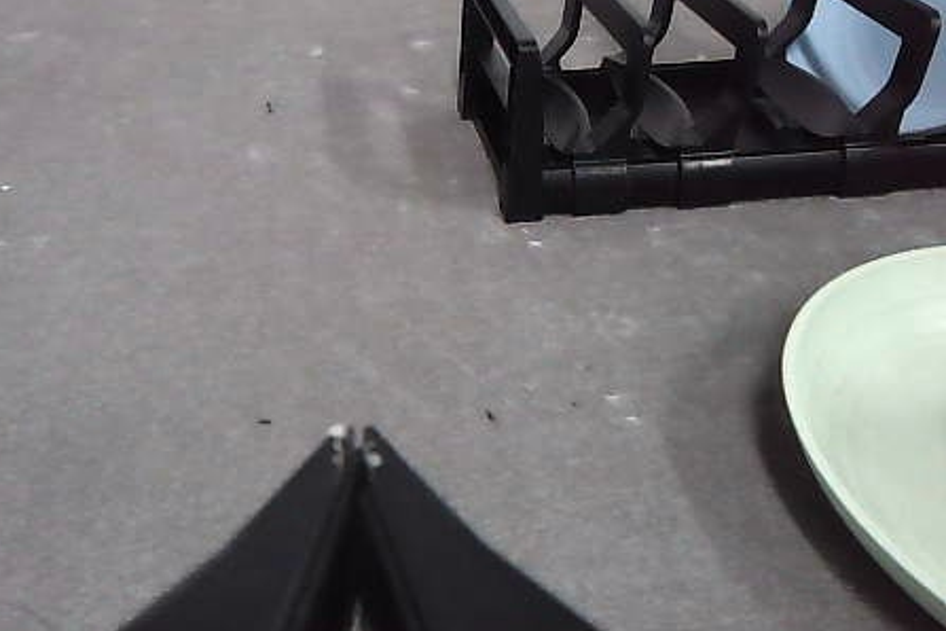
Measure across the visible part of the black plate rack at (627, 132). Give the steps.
Physical size ≈ 20.7 cm
Edges: (457, 93), (923, 76)
Apparent size = √((923 − 457)² + (93 − 76)²) = 466 px
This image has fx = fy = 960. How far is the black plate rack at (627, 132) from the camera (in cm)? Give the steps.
Depth = focal length × physical size ÷ apparent size = 960 × 20.7 ÷ 466 = 42.6 cm
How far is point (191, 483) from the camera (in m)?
0.286
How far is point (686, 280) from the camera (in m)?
0.370
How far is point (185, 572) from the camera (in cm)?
25.9
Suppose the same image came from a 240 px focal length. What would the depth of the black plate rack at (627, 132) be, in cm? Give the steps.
Depth = focal length × physical size ÷ apparent size = 240 × 20.7 ÷ 466 = 10.7 cm
